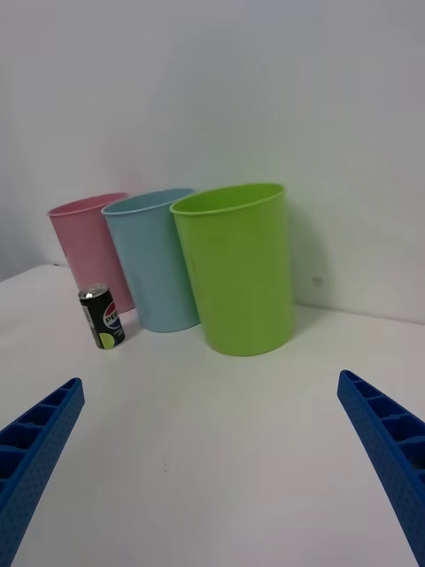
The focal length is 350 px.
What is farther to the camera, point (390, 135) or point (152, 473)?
point (390, 135)

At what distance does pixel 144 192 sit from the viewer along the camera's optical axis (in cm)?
70.6

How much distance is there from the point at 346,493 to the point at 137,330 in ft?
1.43

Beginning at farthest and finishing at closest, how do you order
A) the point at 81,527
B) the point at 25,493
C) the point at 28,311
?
the point at 28,311 > the point at 81,527 > the point at 25,493

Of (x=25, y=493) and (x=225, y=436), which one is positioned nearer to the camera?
(x=25, y=493)

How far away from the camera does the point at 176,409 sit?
1.449 feet

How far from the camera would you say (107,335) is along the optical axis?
1.934ft

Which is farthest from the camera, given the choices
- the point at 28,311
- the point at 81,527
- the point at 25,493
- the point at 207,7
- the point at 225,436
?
the point at 28,311

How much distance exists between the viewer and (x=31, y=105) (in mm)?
829

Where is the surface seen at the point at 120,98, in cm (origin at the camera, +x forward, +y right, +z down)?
(65.3, -16.7, -35.5)

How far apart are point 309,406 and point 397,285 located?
23.2 centimetres

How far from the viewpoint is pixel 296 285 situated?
612 mm

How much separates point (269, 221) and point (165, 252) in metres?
0.18

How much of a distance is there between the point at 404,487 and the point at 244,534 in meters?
0.26

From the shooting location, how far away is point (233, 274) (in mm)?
457

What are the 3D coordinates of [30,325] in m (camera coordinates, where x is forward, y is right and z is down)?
(0.742, -0.382, 0.084)

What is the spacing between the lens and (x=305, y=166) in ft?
1.66

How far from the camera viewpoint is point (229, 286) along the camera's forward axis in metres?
0.47

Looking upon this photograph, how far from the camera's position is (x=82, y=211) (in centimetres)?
62.4

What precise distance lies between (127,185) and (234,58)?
1.125 ft

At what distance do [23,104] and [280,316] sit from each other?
0.81 meters

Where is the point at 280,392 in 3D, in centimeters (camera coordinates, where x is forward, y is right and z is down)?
(43.2, 8.9, 13.3)

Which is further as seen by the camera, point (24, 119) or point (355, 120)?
point (24, 119)
